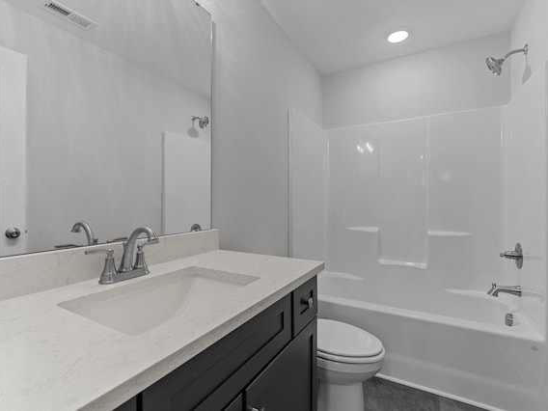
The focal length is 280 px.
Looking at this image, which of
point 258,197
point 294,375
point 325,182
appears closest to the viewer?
point 294,375

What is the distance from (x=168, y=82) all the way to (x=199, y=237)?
0.72 meters

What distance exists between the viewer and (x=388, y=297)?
8.30 feet

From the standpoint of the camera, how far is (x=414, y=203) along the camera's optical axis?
2.49 m

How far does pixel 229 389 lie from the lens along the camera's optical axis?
25.0 inches

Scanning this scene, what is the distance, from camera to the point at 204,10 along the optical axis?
1400 mm

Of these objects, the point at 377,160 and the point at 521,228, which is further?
the point at 377,160

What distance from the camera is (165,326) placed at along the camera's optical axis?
569 millimetres

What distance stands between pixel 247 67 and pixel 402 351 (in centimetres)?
201

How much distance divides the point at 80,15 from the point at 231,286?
1047 mm

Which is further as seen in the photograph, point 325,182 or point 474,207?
point 325,182

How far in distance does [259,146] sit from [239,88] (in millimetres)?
361

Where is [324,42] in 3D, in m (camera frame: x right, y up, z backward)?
(0.42, 1.36, -2.33)

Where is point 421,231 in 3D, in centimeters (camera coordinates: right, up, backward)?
(130, -23, -246)

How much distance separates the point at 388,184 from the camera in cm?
260

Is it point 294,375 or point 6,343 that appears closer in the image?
point 6,343

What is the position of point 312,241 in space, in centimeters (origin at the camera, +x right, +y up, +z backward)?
(35, -33, -252)

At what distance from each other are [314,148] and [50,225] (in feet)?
6.98

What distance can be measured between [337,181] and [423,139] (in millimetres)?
845

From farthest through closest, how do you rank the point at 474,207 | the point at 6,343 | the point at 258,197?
the point at 474,207
the point at 258,197
the point at 6,343

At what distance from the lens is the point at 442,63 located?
7.95 ft

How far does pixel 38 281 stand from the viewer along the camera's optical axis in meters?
0.79

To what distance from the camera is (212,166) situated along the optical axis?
57.4 inches
